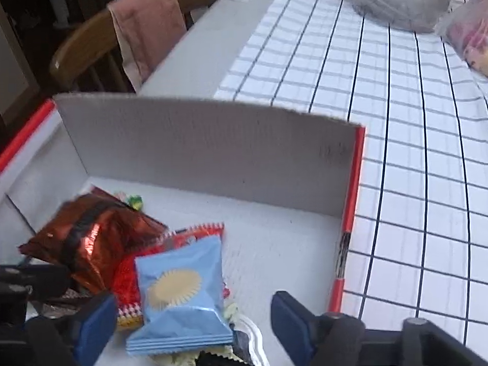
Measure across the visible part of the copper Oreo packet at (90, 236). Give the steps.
Real span ≈ 6.7 cm
Edges: (61, 206), (119, 265)
Span in the image = √((119 − 61)² + (265 − 206)²) = 83 px
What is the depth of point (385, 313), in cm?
26.4
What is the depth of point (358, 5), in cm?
57.9
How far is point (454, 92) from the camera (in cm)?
40.9
